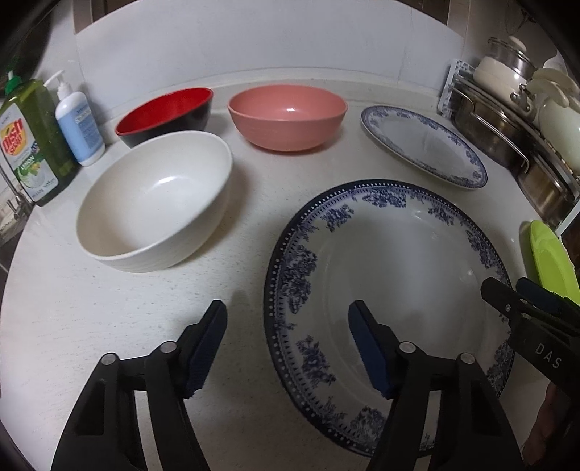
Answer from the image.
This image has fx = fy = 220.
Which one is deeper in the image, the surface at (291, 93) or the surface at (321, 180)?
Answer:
The surface at (291, 93) is farther.
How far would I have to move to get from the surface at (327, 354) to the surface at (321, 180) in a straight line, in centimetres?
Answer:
Close to 14.6 cm.
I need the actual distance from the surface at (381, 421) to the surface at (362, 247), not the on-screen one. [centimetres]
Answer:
~11.5 cm
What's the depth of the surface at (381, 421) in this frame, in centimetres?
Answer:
It's 8.2 cm away.
